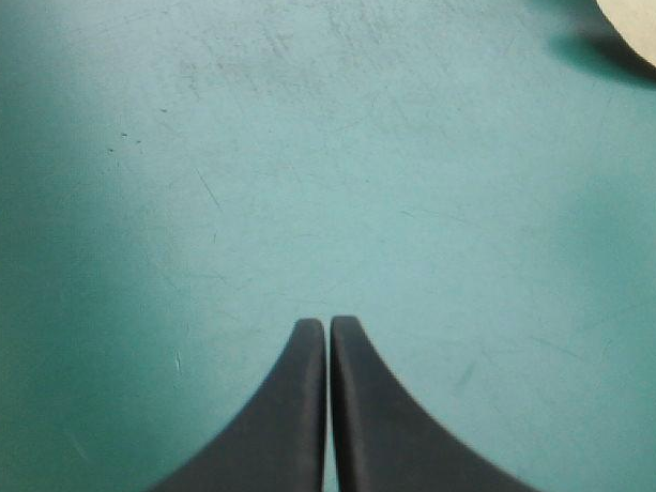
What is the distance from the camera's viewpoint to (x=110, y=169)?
31.4cm

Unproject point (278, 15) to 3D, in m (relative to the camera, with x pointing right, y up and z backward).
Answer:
(-0.037, 0.172, -0.388)

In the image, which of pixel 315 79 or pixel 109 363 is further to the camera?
pixel 315 79

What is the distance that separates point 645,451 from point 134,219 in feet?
0.955

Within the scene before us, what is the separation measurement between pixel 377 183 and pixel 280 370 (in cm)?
24.5

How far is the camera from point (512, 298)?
0.299m

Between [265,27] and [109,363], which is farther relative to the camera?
[265,27]

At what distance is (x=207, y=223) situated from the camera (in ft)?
0.994

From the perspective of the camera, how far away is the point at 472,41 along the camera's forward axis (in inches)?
15.51

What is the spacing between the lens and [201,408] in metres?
0.257

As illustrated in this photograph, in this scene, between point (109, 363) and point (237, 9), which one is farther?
point (237, 9)

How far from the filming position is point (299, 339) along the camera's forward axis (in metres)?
0.104

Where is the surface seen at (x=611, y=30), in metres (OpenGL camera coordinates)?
(0.223, 0.170, -0.414)

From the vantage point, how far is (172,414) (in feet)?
0.837

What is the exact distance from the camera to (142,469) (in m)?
0.244

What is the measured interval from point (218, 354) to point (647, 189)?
28.6 centimetres

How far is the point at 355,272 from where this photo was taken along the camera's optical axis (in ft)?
0.976

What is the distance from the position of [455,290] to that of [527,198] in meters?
0.083

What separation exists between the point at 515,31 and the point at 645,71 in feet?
0.328

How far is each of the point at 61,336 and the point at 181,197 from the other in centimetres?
9.7

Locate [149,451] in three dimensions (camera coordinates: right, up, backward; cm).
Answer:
(-8.1, -9.3, -24.7)
